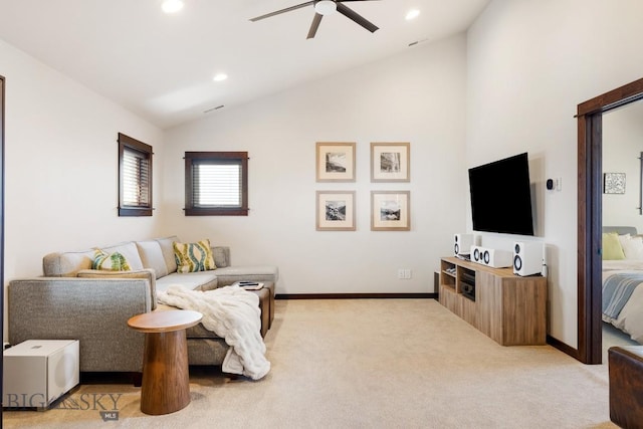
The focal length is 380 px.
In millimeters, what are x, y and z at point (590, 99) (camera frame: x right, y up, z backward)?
(2137, 911, -3004)

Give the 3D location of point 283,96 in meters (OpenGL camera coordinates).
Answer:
(-0.55, 1.71, -5.50)

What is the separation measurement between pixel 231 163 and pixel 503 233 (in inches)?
147

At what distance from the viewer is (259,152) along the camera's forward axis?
18.0ft

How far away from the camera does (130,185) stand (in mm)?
4660

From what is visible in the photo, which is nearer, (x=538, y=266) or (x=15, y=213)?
(x=15, y=213)

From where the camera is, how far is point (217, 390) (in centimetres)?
261

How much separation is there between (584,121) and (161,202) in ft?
16.8

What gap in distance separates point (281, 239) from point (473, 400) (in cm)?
350

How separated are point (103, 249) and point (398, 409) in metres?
2.97

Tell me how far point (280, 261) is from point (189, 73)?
9.00 feet

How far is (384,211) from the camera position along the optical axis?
18.0 ft

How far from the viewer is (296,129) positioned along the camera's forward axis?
5496 millimetres

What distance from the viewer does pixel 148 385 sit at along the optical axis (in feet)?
7.56

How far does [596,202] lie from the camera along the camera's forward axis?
306 cm

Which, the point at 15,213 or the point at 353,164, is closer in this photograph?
the point at 15,213

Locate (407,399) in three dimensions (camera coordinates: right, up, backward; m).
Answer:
(0.56, -1.21, -2.47)

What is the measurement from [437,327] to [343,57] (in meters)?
3.55

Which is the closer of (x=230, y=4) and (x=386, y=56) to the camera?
(x=230, y=4)

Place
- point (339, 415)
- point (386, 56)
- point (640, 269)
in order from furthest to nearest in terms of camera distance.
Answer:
point (386, 56)
point (640, 269)
point (339, 415)

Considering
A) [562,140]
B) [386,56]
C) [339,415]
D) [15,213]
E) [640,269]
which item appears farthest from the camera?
[386,56]

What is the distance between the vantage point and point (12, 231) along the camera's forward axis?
2.75 meters

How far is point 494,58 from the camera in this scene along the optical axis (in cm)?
462
